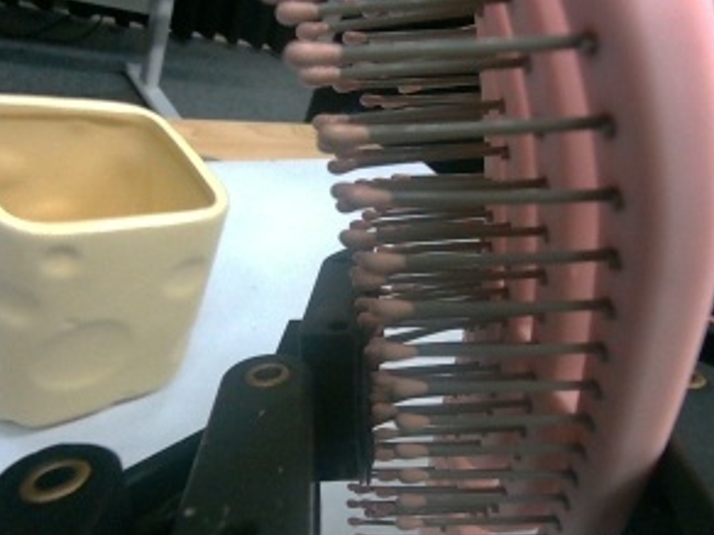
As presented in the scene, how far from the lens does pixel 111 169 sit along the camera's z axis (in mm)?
248

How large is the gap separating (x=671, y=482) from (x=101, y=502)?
6.4 cm

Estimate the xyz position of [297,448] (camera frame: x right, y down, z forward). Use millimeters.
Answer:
(-7, 21, 61)

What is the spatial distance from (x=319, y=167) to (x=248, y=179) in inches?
3.29

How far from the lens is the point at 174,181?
0.783 feet

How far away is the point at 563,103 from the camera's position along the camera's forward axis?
56 millimetres

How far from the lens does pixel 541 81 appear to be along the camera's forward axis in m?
0.058

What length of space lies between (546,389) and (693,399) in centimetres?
2.3

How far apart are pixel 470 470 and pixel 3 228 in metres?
0.155

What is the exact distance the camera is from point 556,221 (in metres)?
0.063

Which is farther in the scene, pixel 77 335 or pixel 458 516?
pixel 77 335

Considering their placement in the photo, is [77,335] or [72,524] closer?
[72,524]

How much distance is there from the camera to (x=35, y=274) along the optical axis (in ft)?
0.568

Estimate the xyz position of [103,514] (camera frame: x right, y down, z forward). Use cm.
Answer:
(-2.6, 2.5, 5.5)

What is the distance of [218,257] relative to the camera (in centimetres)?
35.6

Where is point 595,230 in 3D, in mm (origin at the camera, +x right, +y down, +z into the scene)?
(27, -4, 57)

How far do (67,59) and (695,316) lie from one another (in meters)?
2.022

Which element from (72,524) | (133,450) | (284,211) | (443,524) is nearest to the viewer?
(72,524)

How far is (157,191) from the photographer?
251mm

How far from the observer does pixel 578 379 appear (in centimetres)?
6.3

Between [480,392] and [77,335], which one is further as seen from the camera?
[77,335]

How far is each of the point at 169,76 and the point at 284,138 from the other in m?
1.537

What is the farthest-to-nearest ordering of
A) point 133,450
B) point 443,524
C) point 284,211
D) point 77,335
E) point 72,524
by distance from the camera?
point 284,211 → point 133,450 → point 77,335 → point 443,524 → point 72,524
